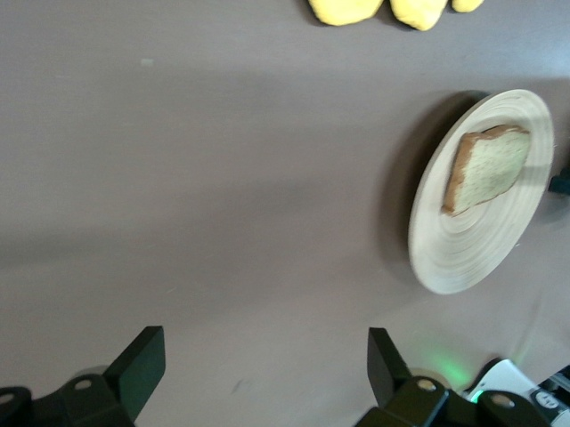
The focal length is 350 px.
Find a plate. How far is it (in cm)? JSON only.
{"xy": [454, 249], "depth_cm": 52.2}
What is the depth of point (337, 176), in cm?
38.6
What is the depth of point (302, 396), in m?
0.497
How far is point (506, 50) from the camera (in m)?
0.450
